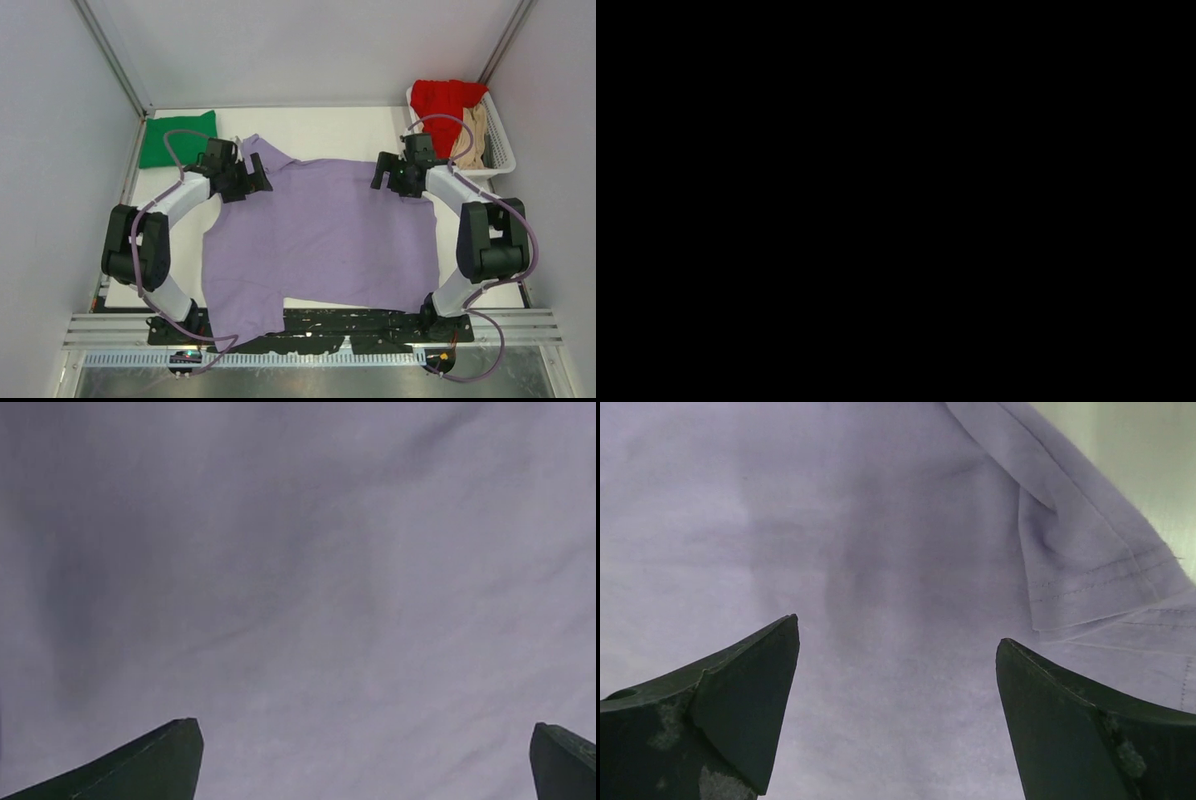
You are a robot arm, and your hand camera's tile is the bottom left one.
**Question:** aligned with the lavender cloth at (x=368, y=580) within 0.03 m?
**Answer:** Yes.

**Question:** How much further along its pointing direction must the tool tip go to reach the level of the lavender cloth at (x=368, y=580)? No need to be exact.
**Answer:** 0.08 m.

